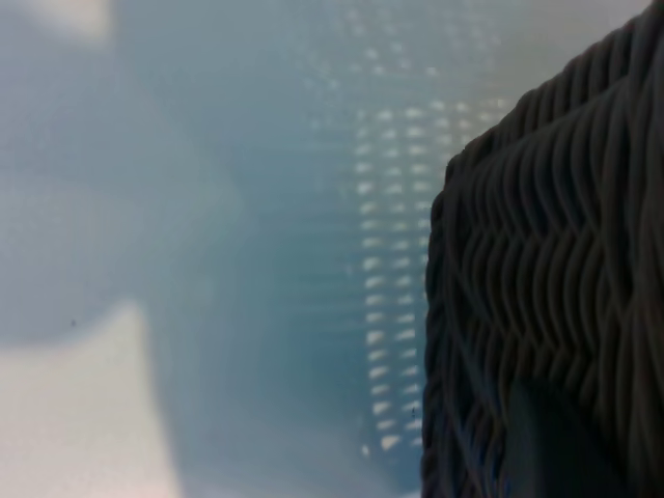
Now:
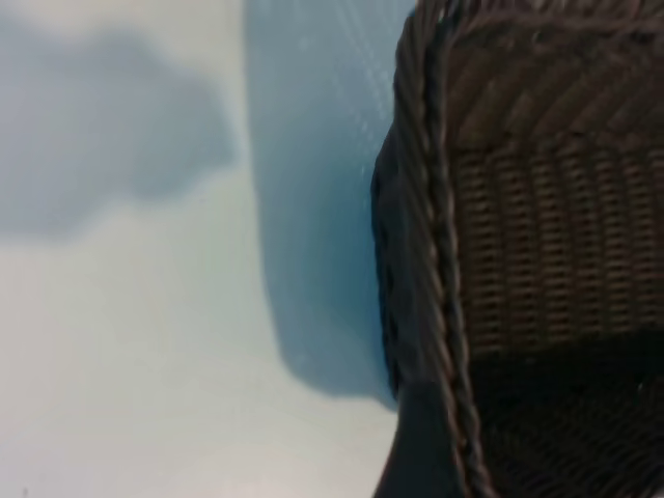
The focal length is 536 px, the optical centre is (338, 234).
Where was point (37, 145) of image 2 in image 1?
out of view
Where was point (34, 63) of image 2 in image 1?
out of view
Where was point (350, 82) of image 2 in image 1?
[340, 107]
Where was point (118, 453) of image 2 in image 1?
out of view
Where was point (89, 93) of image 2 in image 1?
out of view
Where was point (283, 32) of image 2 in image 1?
[245, 23]
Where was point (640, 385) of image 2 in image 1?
out of view
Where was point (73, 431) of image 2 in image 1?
out of view
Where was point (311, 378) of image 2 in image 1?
out of view
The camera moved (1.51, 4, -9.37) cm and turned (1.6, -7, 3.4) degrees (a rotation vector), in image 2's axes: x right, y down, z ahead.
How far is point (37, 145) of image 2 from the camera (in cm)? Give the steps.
In image 1: out of view, so can't triangulate
Depth by eye: about 22.7 cm
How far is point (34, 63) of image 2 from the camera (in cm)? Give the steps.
In image 1: out of view, so can't triangulate
Depth by eye: about 22.8 cm
